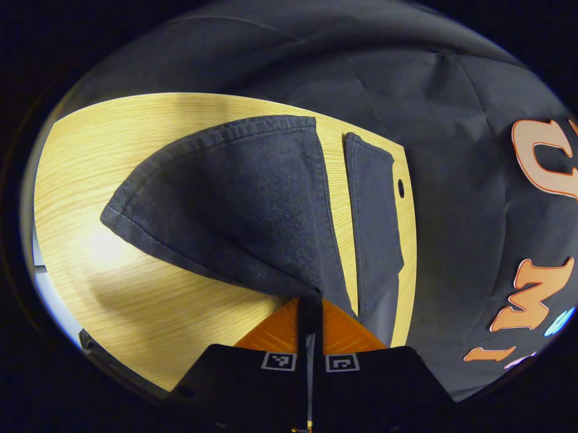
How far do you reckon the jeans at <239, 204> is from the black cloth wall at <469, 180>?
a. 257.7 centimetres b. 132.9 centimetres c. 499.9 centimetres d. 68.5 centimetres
d.
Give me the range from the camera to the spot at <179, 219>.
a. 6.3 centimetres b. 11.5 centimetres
b.
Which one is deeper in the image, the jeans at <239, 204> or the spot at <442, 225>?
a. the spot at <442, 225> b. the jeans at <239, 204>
a.
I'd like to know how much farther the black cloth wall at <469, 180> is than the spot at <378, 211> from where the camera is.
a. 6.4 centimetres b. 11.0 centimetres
a.
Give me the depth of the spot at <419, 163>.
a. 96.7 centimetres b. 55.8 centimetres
b.
